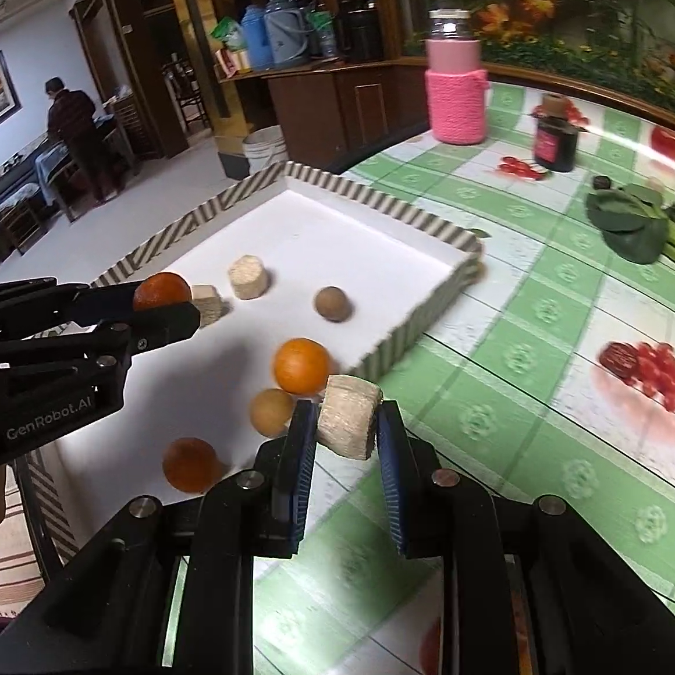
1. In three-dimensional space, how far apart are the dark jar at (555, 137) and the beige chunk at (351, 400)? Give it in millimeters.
398 mm
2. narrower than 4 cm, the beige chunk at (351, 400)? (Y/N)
Y
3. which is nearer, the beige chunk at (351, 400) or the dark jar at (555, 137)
The beige chunk
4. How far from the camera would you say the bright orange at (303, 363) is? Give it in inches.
7.4 in
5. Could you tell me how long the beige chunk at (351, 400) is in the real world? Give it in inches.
1.0 in
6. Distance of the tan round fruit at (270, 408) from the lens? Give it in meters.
0.179 m
